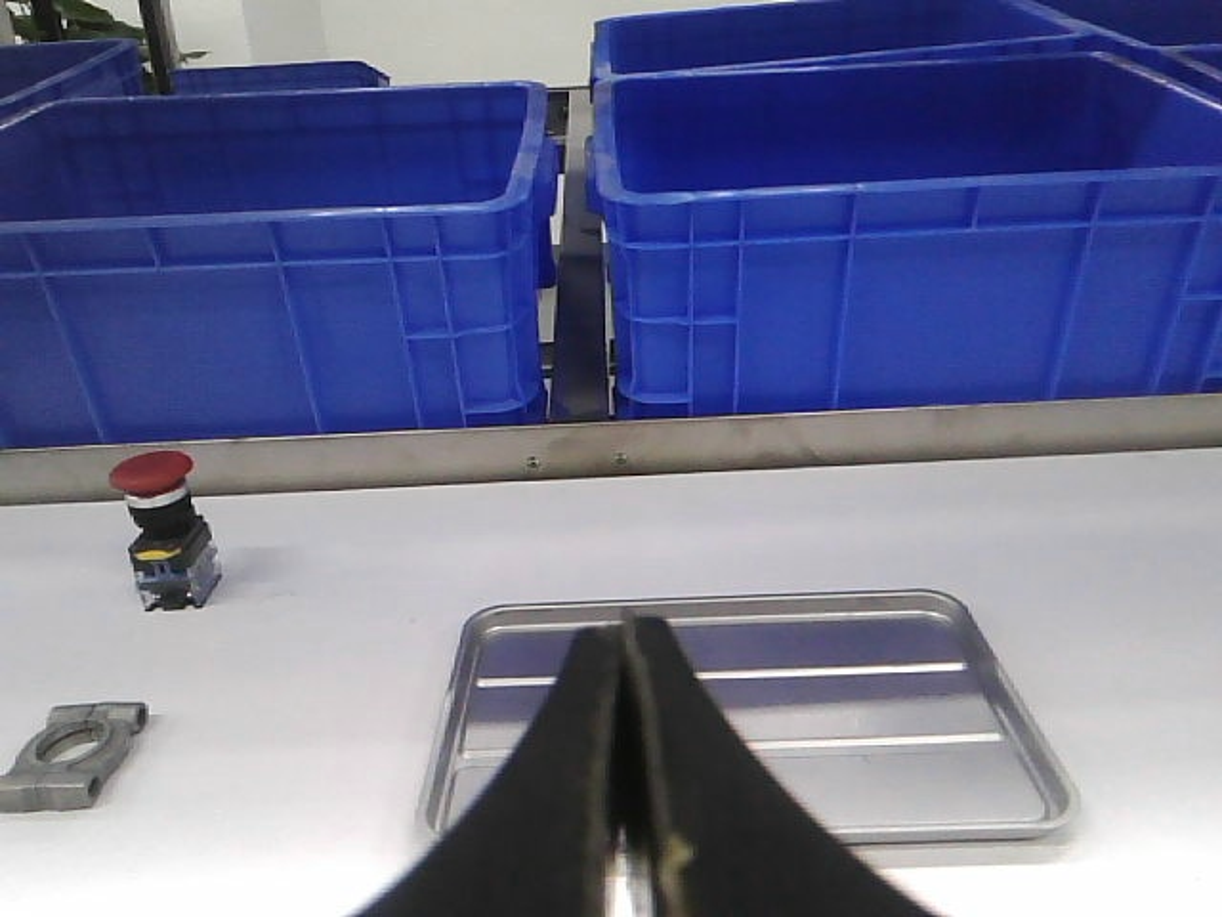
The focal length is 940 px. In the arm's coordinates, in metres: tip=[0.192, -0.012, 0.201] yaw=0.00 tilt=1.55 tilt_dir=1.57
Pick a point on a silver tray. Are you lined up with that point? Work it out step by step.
Silver tray: at (917, 700)
Spot straight below the gripper: below the image
Error right in the image ≈ 0.118 m
Error up in the image ≈ 0.233 m
Image right, in the arm's axes = (cos(yaw), sin(yaw)) = (cos(0.00), sin(0.00)) = (1.000, 0.000)
Image up, in the arm's axes = (-sin(yaw), cos(yaw)) = (0.000, 1.000)
Move = error right × image right + error up × image up = 0.118 × (1.000, 0.000) + 0.233 × (0.000, 1.000) = (0.118, 0.233) m
New position = tip + move = (0.192, -0.012) + (0.118, 0.233) = (0.310, 0.221) m
Distance to move = √(0.118² + 0.233²) = 0.261 m
Lined up (within 0.02 m)? 0.261 ≥ 0.02, so no
